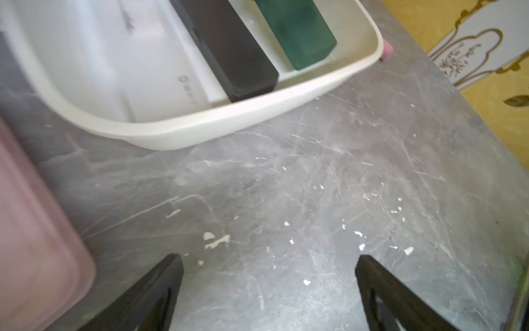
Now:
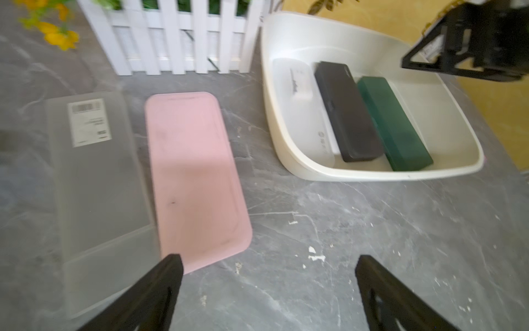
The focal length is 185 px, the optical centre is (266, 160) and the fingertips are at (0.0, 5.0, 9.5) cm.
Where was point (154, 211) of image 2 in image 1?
out of view
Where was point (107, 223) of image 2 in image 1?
out of view
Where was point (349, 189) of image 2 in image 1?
[248, 137]
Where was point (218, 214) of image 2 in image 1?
out of view
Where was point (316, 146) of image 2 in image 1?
[179, 98]
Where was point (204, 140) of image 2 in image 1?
out of view
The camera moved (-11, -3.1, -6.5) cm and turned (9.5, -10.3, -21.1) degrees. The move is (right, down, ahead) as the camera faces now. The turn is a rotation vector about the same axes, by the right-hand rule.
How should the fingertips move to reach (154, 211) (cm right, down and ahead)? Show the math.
Match in image 1: out of view, so can't triangulate
Depth by eye ≈ 20.1 cm
Right of the camera ≈ -12.2 cm
Down from the camera ≈ 5.2 cm
Offset = (right, down, depth) − fingertips = (-12.2, 5.2, 20.1) − (0.0, 5.0, 9.5) = (-12.2, 0.2, 10.6) cm
Between the fingers? no
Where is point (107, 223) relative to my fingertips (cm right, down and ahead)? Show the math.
Match in image 1: out of view, so can't triangulate
Depth by eye ≈ 17.7 cm
Right of the camera ≈ -15.2 cm
Down from the camera ≈ 5.7 cm
Offset = (right, down, depth) − fingertips = (-15.2, 5.7, 17.7) − (0.0, 5.0, 9.5) = (-15.2, 0.7, 8.2) cm
Between the fingers? no
